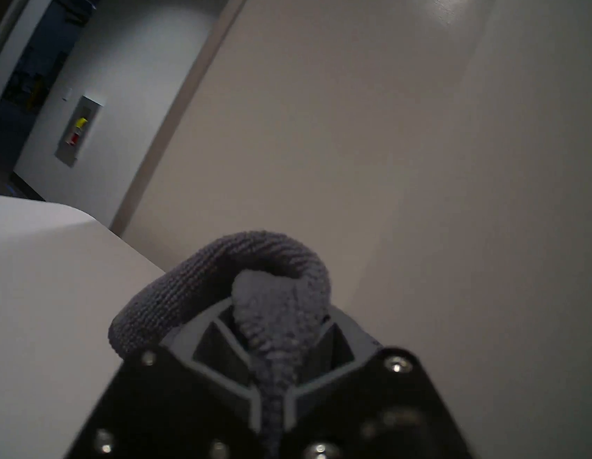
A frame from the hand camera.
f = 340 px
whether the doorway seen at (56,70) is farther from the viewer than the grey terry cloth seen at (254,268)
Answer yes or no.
Yes.
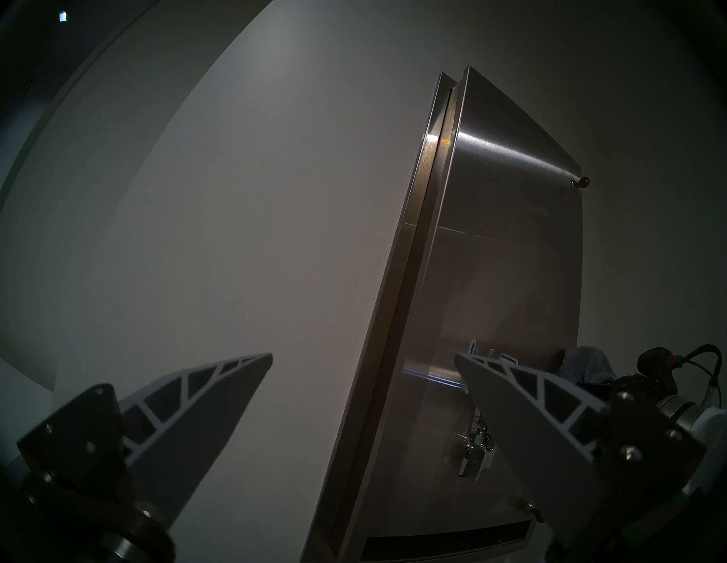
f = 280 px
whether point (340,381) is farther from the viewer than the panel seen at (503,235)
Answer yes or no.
No.
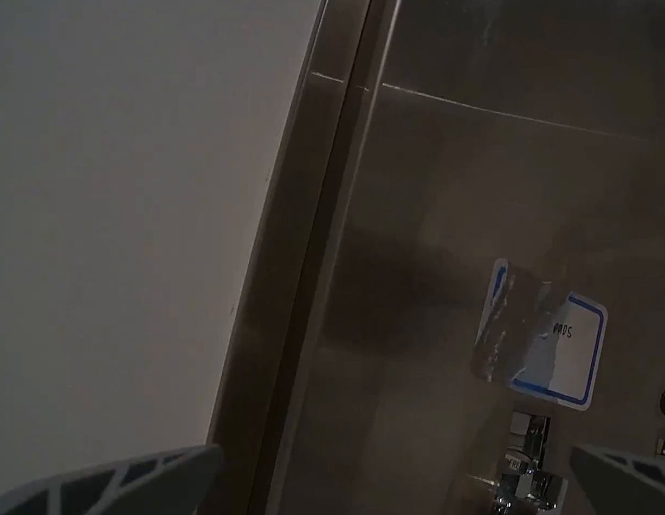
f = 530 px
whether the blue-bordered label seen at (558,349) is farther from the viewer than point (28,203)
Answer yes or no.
Yes.
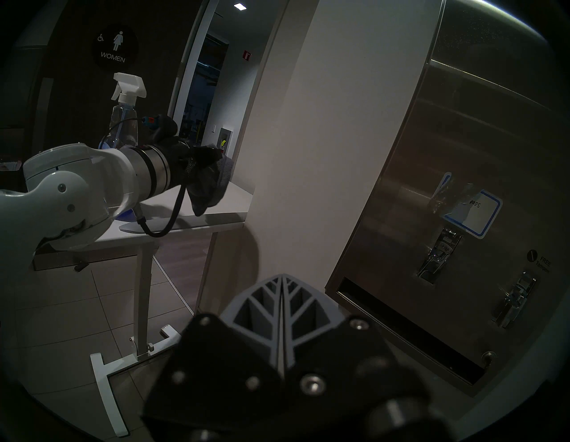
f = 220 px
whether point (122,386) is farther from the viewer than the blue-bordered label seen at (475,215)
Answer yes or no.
Yes.
